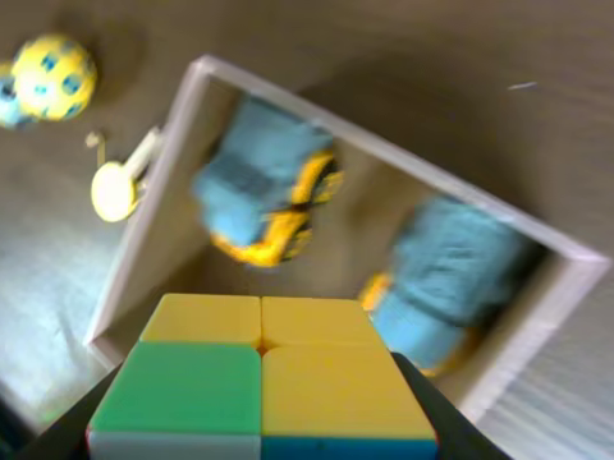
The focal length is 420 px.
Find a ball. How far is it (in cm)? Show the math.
Pixel: (53, 68)
Opposite edges: (46, 34), (64, 118)
Size in the image = sqrt((64 - 46)**2 + (118 - 34)**2) = 86 px
True size ~ 6.9 cm
Depth = focal length * true size / size in the image = 420 * 6.9 / 86 = 33.7 cm
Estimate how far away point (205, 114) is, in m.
0.231
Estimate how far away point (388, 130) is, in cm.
26.3
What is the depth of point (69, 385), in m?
0.434
